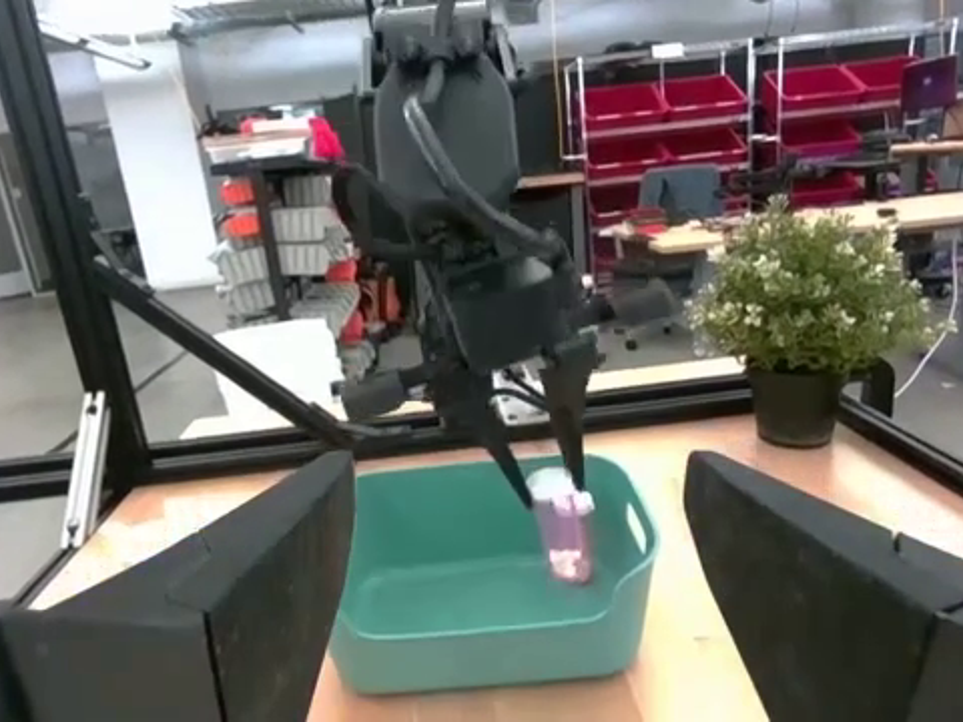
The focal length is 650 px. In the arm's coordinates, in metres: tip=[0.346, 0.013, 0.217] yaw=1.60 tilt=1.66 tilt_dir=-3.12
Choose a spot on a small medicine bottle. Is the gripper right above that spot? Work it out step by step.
Small medicine bottle: at (568, 532)
Where the gripper would land: below the image
Offset right in the image ~ 0.040 m
Offset up in the image ~ 0.282 m
Image right, in the arm's axes = (cos(yaw), sin(yaw)) = (cos(1.60), sin(1.60)) = (-0.029, 1.000)
Image up, in the arm's axes = (-sin(yaw), cos(yaw)) = (-1.000, -0.029)
Move = offset right * image right + offset up * image up = 0.040 * (-0.029, 1.000) + 0.282 * (-1.000, -0.029) = (-0.283, 0.032) m
Target = tip + move = (0.346, 0.013) + (-0.283, 0.032) = (0.063, 0.045) m
Length of the move = sqrt((-0.283)**2 + 0.032**2) = 0.285 m
Lined up (within 0.02 m)? 0.285 >= 0.02, so no
